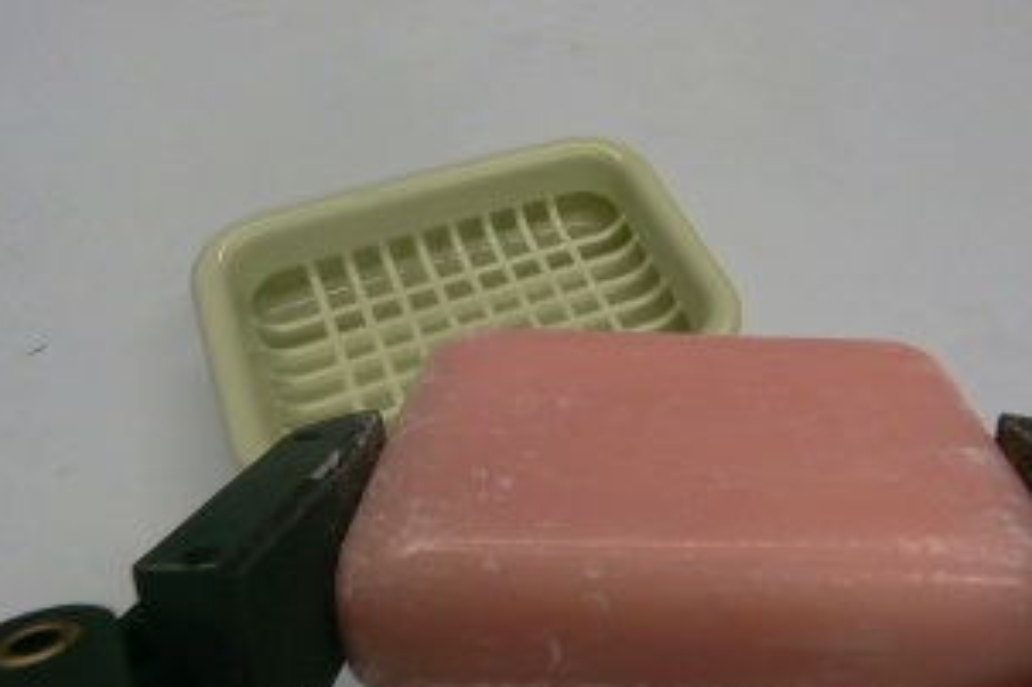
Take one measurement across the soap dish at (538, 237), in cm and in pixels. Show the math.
Actual size ~ 12.0 cm
Opposite edges: (211, 350), (686, 222)
Apparent size = sqrt((686 - 211)**2 + (350 - 222)**2) = 492 px
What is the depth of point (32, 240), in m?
0.217
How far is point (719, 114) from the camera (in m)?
0.274
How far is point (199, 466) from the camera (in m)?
0.185
